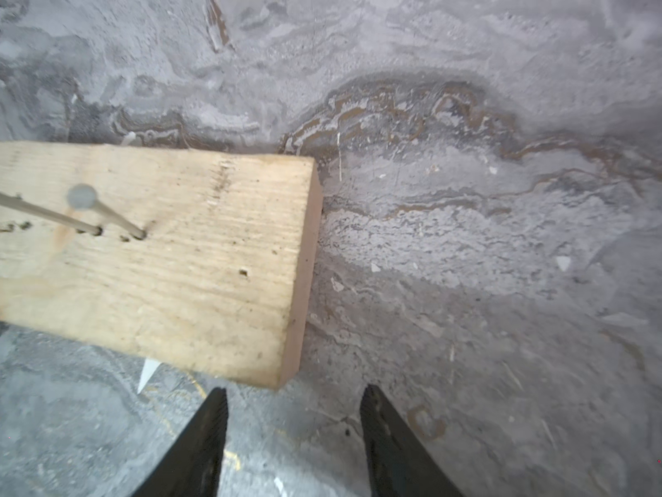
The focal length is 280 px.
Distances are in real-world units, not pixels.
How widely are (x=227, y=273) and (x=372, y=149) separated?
9.6 cm

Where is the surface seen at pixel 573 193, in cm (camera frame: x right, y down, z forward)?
(10.6, -2.3, 13.7)

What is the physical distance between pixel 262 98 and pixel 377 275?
11.8 centimetres

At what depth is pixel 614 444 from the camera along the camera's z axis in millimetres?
117

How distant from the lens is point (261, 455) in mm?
123

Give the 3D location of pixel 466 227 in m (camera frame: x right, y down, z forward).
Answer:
(0.062, -0.009, 0.137)

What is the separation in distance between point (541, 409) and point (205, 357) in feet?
0.430

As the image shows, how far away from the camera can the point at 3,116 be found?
0.591ft

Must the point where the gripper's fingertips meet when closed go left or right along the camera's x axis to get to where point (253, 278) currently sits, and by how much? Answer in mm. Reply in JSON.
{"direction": "left", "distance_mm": 17}

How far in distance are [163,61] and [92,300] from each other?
0.522ft

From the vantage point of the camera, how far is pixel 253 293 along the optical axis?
0.097 metres

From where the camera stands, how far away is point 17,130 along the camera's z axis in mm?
176

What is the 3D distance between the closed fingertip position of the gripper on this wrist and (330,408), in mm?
36

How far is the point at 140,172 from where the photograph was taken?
115 mm

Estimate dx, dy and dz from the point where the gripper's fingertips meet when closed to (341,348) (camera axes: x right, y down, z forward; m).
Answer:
(0.016, -0.006, 0.035)

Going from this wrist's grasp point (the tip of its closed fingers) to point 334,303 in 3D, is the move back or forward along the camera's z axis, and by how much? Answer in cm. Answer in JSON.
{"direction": "forward", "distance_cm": 3.9}

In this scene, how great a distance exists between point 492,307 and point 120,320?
15.3 centimetres

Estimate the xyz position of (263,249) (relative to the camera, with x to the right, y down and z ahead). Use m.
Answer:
(-0.026, 0.000, 0.102)

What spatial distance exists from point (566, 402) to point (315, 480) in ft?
0.342

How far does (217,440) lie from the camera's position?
0.080m

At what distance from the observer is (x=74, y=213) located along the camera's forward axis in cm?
11.3

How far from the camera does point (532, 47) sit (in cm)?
15.3

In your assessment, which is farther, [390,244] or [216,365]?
[390,244]

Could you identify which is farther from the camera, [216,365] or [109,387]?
[109,387]

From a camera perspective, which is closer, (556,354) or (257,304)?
(257,304)
